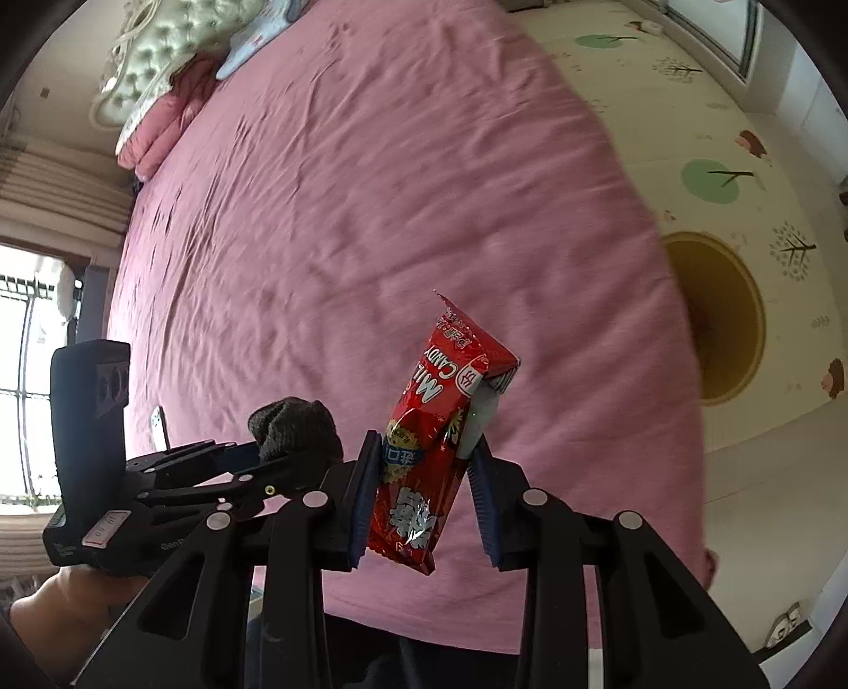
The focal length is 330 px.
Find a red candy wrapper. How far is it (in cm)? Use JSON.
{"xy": [443, 412], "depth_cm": 10.0}
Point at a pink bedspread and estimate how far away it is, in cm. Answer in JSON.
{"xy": [398, 151], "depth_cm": 31.6}
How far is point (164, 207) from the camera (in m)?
0.761
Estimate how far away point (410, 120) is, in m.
0.315
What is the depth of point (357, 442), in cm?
29.1
